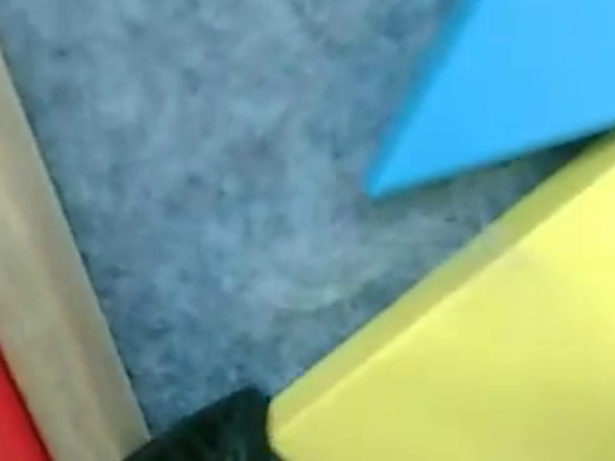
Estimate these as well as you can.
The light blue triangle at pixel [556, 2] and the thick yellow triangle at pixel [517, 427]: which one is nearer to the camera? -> light blue triangle
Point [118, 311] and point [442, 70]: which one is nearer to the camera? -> point [442, 70]
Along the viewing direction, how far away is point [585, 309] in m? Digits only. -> 0.097
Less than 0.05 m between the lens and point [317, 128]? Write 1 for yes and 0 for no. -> 0
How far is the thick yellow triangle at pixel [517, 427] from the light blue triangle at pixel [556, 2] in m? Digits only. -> 0.050
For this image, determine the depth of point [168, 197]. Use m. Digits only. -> 0.101
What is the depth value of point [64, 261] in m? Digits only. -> 0.097
